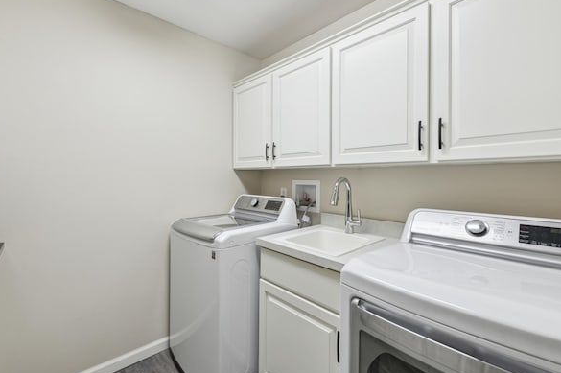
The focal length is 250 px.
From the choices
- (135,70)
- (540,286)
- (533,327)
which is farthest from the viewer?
(135,70)

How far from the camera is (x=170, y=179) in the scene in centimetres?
188

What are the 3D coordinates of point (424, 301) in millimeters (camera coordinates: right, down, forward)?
(372, 297, 647)

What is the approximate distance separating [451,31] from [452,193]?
2.51 feet

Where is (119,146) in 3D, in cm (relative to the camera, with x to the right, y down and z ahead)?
(-106, -27, 165)

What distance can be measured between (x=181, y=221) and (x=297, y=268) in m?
0.92

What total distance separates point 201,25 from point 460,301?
86.7 inches

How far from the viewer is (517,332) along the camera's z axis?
517 mm

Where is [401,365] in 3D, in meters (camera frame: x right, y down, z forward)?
(0.36, 0.53, 0.75)

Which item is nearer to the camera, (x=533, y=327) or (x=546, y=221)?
(x=533, y=327)

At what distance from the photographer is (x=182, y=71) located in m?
1.91

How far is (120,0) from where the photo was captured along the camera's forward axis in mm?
1604

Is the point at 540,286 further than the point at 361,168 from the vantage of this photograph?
No

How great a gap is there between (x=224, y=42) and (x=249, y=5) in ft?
1.80

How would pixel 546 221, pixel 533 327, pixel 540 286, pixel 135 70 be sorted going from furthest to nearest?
pixel 135 70 > pixel 546 221 > pixel 540 286 > pixel 533 327

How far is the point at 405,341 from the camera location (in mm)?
688

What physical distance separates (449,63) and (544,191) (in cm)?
69

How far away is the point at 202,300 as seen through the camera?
144 cm

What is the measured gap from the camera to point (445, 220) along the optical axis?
1.13 m

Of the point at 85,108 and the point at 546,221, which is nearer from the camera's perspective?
the point at 546,221

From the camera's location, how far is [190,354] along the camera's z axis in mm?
1554

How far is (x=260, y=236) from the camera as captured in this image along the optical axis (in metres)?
1.54

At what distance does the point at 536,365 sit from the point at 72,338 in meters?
2.09
